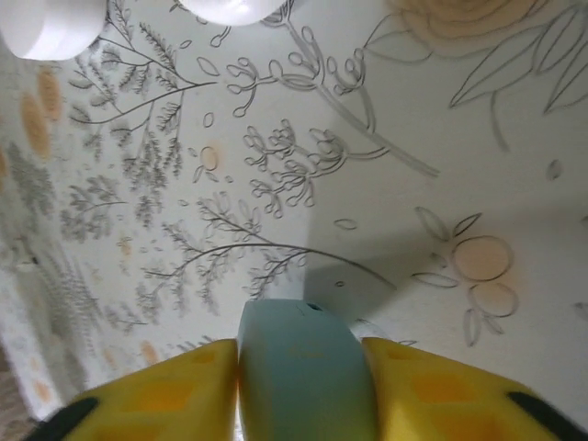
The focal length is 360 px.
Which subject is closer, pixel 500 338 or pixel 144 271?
pixel 500 338

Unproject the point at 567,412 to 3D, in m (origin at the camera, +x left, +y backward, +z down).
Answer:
(-0.060, -0.079, 0.043)

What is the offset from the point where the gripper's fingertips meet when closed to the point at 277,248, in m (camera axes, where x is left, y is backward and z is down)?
(0.008, -0.029, -0.026)

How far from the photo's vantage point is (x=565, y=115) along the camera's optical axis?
65mm

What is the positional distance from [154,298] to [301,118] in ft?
0.446

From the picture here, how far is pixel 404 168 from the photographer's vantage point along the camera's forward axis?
0.087m

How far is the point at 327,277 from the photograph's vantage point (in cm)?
11.1

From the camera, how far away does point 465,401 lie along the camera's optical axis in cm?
6.6

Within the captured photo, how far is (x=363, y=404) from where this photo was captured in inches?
2.78

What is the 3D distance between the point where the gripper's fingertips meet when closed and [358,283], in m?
0.027

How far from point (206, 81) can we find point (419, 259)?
8.9 cm

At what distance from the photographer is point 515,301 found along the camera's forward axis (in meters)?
0.079

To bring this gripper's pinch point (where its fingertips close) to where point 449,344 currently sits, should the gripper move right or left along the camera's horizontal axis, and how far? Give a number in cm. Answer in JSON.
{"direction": "right", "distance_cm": 3.8}

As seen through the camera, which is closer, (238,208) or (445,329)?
(445,329)

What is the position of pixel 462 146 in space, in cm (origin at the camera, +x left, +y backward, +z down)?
(-3.6, -7.7, -1.6)

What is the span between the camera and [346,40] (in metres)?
0.087

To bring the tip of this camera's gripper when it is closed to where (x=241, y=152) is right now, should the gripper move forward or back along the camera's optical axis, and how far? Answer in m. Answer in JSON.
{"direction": "forward", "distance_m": 0.026}

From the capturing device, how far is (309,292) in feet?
0.388

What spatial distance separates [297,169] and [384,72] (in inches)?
1.45

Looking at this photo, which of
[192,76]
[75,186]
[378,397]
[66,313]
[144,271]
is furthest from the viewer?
[66,313]

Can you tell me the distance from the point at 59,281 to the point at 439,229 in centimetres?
30.9

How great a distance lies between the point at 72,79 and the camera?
180mm

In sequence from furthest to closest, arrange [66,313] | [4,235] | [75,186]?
[4,235] → [66,313] → [75,186]

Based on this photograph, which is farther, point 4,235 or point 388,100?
point 4,235

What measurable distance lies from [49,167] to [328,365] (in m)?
0.242

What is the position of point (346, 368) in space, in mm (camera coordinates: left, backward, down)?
(-10, -74, 31)

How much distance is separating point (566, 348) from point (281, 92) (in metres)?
0.093
